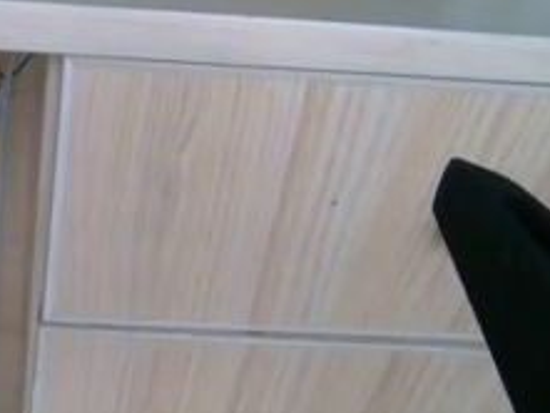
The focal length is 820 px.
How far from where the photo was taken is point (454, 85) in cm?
29.8

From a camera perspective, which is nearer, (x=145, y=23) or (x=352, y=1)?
(x=145, y=23)

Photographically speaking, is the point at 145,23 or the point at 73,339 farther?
the point at 73,339

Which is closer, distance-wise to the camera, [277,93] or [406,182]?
[277,93]

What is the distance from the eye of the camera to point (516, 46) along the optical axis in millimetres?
291

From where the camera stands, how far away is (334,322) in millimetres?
364

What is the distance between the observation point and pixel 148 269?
322 mm

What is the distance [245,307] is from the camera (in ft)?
1.139

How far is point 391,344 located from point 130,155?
162mm

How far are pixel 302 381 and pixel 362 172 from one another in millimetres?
121

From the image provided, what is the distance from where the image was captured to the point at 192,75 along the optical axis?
0.886ft

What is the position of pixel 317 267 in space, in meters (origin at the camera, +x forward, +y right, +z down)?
(0.341, 0.015, 0.025)

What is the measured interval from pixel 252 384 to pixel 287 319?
0.045m

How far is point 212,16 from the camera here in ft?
0.853

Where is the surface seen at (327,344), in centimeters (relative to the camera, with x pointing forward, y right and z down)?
(37.3, 2.1, 6.2)

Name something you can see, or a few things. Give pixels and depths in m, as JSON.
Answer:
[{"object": "drawer fronts", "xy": [347, 227], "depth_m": 0.330}]

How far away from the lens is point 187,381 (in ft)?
1.219

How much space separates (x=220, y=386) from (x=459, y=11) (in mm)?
192
